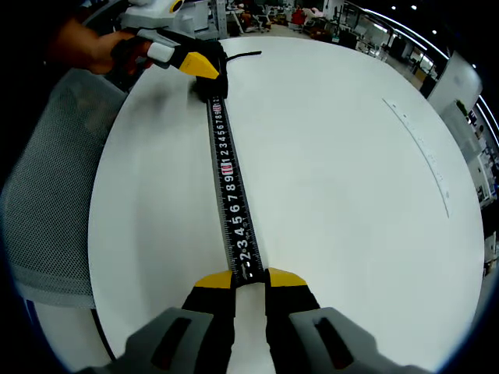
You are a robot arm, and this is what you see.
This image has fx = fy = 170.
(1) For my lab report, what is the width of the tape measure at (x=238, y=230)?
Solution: 0.023 m.
